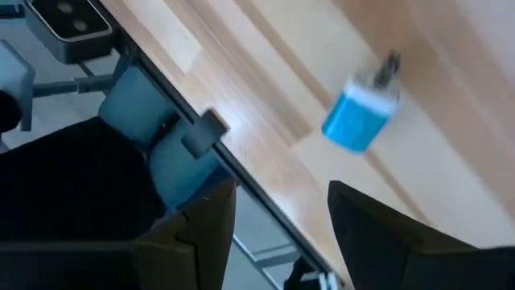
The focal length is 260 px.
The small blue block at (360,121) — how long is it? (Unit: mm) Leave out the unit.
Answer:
56
